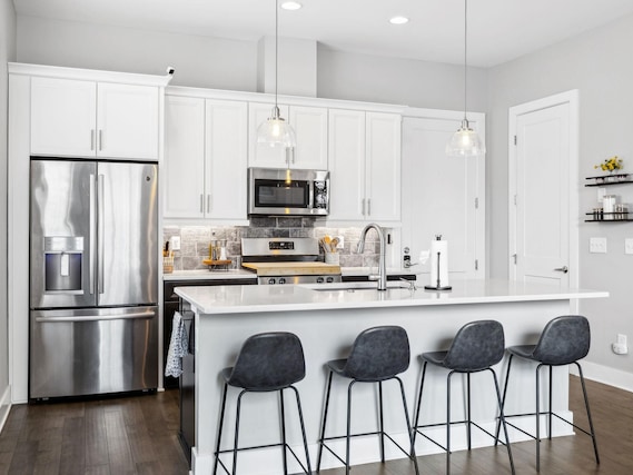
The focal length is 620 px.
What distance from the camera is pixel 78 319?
457cm

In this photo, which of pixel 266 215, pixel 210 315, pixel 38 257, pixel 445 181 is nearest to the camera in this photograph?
pixel 210 315

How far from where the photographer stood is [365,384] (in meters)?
3.42

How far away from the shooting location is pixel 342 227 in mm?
5854

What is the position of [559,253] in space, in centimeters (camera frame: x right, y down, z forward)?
(218, 14, 556)

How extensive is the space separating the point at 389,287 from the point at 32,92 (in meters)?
2.94

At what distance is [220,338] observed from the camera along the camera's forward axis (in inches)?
124

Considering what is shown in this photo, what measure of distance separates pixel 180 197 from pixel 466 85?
3.26m

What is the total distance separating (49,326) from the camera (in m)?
4.52

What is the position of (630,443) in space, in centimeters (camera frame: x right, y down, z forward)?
(185, 121, 364)

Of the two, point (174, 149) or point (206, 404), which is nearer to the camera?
point (206, 404)

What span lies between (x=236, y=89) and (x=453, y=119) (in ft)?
7.48

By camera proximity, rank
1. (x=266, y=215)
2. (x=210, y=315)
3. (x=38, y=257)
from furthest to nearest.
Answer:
1. (x=266, y=215)
2. (x=38, y=257)
3. (x=210, y=315)

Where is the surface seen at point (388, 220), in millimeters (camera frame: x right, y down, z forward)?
(680, -157, 5832)

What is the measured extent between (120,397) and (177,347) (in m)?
1.62

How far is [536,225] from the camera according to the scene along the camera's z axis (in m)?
5.83

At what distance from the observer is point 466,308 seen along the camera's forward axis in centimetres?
366

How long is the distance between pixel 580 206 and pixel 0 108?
15.0 ft

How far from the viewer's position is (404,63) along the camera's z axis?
6268 mm

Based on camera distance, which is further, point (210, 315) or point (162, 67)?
point (162, 67)

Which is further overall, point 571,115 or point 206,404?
point 571,115

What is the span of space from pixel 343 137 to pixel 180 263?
1836 mm

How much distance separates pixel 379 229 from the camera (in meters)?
3.53
